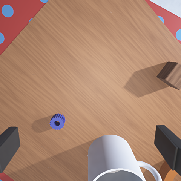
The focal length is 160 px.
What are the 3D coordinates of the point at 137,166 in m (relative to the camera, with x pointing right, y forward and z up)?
(0.072, 0.243, -0.117)

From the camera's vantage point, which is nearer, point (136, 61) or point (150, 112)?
point (136, 61)

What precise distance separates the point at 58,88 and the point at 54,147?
123mm

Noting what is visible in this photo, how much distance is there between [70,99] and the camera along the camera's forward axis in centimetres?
29.3

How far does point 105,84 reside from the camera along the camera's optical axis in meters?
0.288

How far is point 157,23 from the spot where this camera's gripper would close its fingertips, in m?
0.238

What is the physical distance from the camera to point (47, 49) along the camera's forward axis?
0.894 ft

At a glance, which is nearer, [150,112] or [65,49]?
[65,49]

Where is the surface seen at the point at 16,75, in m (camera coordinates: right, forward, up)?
(-0.132, 0.282, 0.026)

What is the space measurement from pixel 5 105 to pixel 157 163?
325 mm

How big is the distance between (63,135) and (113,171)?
12.8 cm

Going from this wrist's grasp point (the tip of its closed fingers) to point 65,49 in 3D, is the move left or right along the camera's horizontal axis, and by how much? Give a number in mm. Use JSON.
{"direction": "left", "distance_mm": 42}

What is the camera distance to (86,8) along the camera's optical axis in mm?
259

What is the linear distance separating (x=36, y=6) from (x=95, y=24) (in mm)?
100

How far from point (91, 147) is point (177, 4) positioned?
4.123 ft

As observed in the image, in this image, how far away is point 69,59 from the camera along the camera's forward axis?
27.7cm

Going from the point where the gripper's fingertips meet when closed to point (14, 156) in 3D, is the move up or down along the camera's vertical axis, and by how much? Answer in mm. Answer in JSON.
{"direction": "down", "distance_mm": 100}

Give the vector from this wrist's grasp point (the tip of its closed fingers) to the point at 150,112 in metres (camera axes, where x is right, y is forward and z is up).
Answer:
(0.117, 0.185, -0.010)

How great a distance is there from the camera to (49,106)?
0.971 feet

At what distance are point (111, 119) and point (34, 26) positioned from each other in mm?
215

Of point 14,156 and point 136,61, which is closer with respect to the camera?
point 136,61

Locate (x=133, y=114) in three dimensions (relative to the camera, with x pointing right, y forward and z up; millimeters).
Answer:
(81, 303, -47)

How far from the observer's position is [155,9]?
0.262 meters

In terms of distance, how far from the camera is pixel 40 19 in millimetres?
261

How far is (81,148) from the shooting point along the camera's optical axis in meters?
0.317
